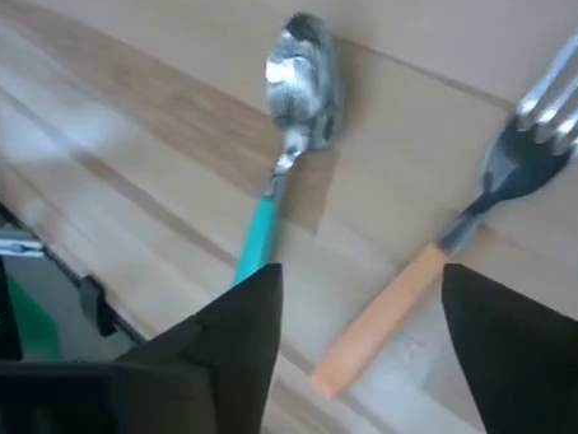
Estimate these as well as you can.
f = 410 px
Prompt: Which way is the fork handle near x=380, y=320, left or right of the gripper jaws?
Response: right

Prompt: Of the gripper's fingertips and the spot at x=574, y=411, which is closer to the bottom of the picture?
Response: the spot at x=574, y=411

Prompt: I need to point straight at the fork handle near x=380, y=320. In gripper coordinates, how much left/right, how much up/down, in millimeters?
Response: 15 right, 56 down

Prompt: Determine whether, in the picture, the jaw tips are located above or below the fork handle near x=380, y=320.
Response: above

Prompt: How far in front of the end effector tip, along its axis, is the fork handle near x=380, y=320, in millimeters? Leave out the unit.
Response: 59

